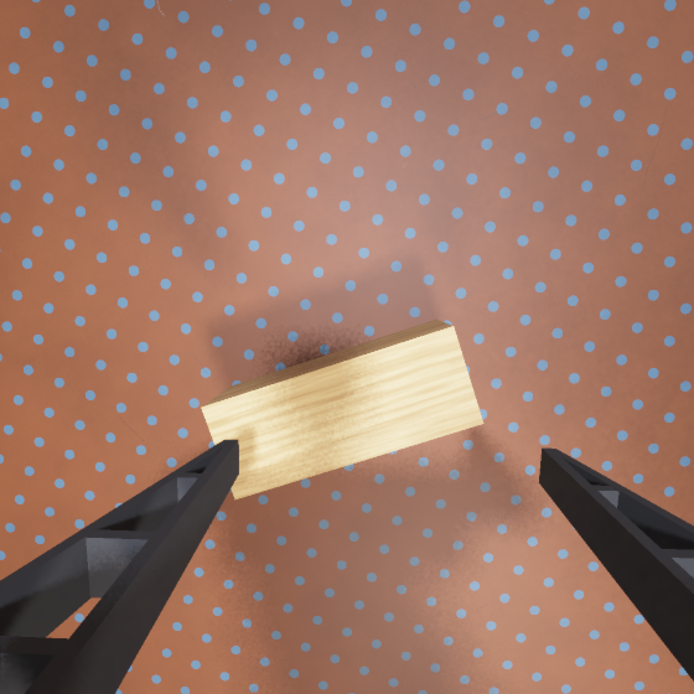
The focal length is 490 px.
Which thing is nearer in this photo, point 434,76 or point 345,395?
point 345,395

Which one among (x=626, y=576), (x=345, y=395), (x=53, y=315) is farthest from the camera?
(x=53, y=315)

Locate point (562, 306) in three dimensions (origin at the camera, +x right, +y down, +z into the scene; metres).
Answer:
(0.108, -0.020, 0.244)

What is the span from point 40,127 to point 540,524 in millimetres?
328

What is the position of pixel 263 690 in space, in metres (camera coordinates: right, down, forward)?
(-0.047, 0.195, 0.275)

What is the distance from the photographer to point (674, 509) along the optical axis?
255 millimetres

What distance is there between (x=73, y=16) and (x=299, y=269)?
0.536ft

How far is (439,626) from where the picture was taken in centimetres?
26.7

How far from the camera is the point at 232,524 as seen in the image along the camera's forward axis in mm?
264

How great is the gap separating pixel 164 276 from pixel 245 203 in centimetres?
5.6

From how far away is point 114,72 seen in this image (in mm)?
239

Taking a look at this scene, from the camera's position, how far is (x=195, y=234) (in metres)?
0.247

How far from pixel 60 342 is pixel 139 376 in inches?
1.77

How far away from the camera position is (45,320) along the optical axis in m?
0.255

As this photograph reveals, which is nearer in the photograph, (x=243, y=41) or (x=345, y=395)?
(x=345, y=395)

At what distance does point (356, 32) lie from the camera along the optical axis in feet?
0.764

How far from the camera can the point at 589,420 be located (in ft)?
0.823
